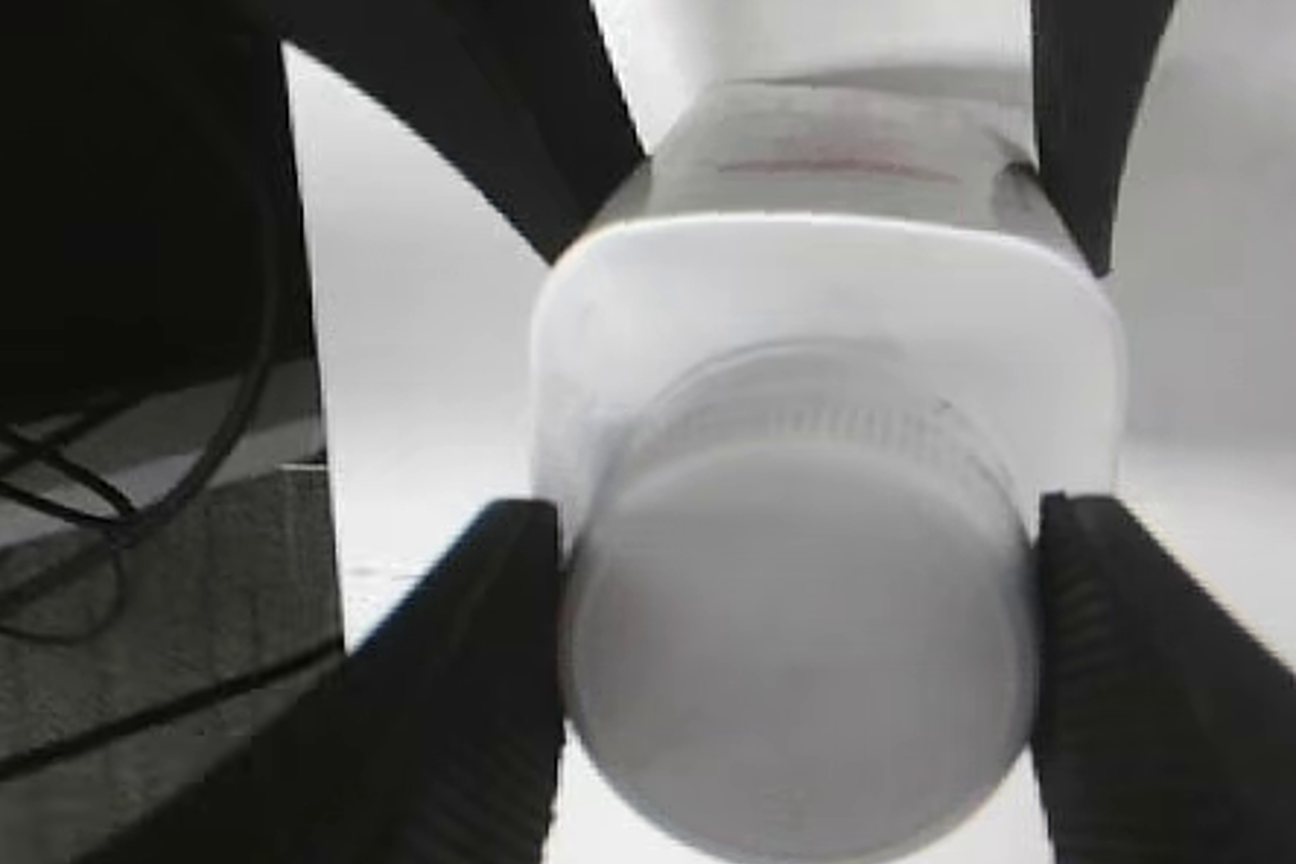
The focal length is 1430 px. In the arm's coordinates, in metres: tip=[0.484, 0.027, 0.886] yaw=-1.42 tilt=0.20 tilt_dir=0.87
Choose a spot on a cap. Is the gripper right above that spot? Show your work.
Cap: pixel (798, 658)
Where the gripper would land: (804, 608)
Gap right in the picture ≈ 0.000 m
Gap up in the picture ≈ 0.002 m
Picture right, in the arm's axes = (cos(yaw), sin(yaw)) = (cos(-1.42), sin(-1.42)) = (0.150, -0.989)
Picture up, in the arm's axes = (-sin(yaw), cos(yaw)) = (0.989, 0.150)
Move = gap right × picture right + gap up × picture up = 0.000 × (0.150, -0.989) + 0.002 × (0.989, 0.150) = (0.002, 0.000) m
Target = tip + move = (0.484, 0.027) + (0.002, 0.000) = (0.486, 0.027) m
Length of the move = √(0.002² + 0.000²) = 0.002 m
Lined up (within 0.02 m)? 0.002 < 0.02, so yes
